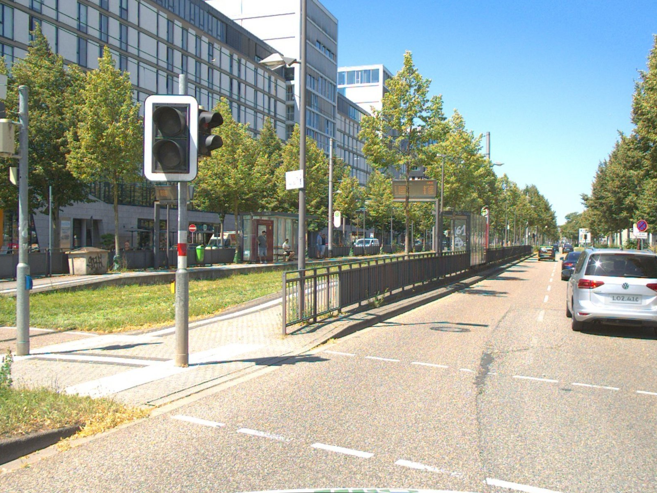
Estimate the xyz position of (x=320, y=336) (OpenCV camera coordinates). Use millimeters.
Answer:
(-133, 1442, 11148)

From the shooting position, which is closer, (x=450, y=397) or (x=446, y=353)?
(x=450, y=397)

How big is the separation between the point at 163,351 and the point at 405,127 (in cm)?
1469

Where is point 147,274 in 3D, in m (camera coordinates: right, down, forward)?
(-7.14, 1.04, 26.18)

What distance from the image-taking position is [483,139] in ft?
102

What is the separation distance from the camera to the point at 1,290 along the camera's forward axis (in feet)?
63.7

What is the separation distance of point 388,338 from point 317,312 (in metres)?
1.58

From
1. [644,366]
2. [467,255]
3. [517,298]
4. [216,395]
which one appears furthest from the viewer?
[467,255]

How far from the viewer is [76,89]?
122 ft

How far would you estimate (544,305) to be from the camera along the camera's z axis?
19.5m

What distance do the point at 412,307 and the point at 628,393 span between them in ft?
28.6

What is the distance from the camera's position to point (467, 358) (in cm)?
970

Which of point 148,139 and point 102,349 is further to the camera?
point 148,139

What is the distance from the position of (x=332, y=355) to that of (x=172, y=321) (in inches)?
187

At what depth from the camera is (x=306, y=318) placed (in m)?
12.1

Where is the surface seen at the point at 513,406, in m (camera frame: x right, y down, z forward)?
(1.90, 1.56, 6.80)

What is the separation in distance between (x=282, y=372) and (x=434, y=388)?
188 cm

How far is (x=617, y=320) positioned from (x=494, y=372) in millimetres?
4439

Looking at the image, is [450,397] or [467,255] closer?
[450,397]

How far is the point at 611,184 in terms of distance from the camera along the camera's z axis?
75.3m

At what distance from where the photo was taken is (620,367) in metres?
9.24

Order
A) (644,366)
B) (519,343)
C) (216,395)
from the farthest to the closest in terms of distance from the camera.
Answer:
(519,343) → (644,366) → (216,395)

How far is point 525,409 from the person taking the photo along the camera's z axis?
6.69 m
